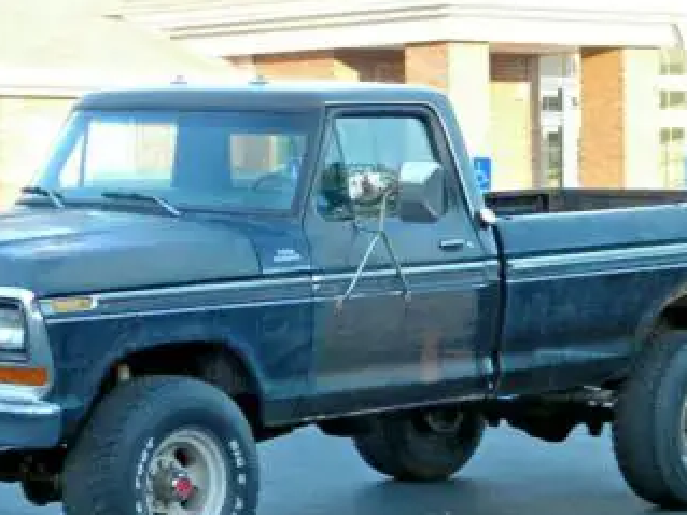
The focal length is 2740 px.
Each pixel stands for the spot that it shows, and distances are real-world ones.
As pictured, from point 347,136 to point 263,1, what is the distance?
30.4 metres

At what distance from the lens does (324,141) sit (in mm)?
13058

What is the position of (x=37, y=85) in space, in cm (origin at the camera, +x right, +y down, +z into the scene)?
(-448, -252, 4015)

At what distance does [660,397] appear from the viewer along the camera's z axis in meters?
14.1

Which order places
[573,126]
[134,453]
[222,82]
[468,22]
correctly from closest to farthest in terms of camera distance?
[134,453] < [222,82] < [468,22] < [573,126]

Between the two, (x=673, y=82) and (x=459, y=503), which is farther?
(x=673, y=82)

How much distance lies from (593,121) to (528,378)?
98.7 ft

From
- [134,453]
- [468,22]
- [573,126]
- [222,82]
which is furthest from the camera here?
[573,126]

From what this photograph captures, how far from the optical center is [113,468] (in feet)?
38.4

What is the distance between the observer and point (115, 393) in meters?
12.0

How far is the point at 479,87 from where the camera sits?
40294 mm

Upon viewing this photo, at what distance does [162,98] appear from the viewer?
535 inches

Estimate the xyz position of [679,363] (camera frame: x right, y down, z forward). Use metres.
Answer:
(1.75, 0.55, 14.30)

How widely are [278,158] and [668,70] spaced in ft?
120

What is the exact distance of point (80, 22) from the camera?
43.9 meters

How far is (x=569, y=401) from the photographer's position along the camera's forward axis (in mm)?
14413

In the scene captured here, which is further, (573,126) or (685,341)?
(573,126)

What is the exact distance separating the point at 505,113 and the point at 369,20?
6689mm

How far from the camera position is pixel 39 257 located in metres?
11.7

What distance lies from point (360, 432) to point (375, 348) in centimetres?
104

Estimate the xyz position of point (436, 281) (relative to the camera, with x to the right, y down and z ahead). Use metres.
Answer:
(0.45, 0.11, 13.19)

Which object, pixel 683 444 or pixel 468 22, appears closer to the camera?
pixel 683 444

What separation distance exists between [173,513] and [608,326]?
2.99 m
